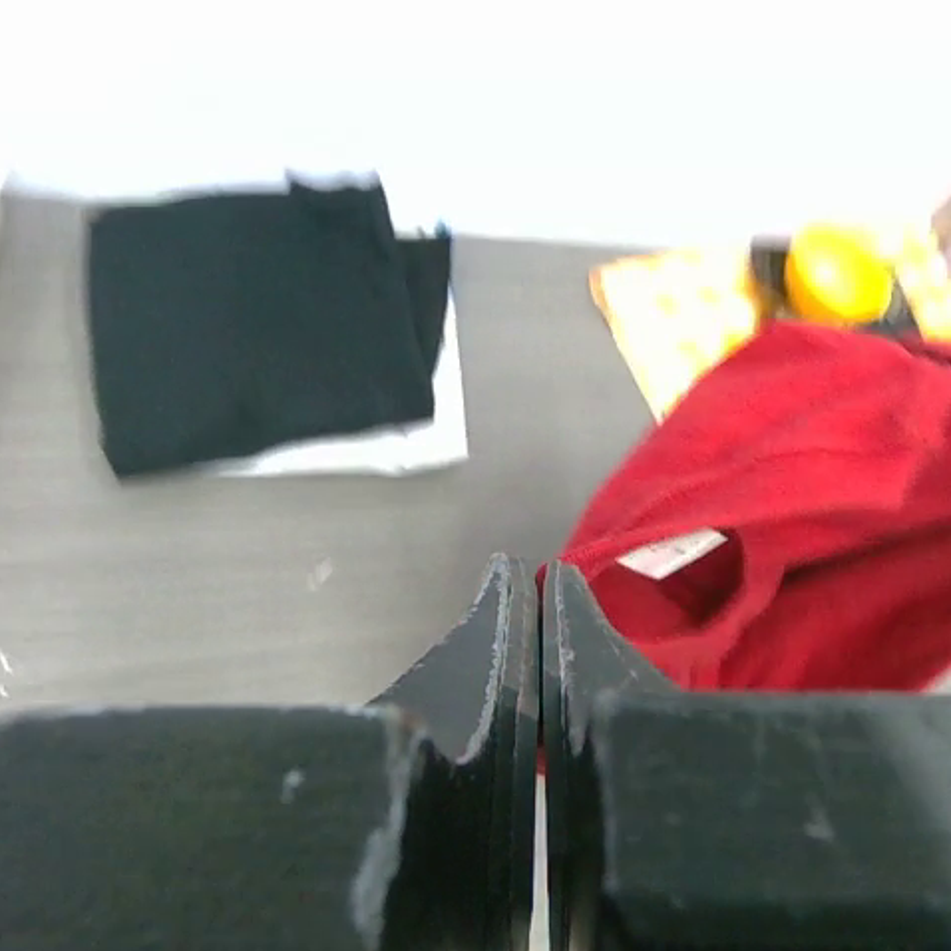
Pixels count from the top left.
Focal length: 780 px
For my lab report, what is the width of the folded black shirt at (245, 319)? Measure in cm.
Around 24.7 centimeters.
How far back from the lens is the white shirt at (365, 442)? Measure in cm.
Around 55.3 centimeters.
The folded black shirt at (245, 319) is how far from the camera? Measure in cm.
Around 53.4 centimeters.
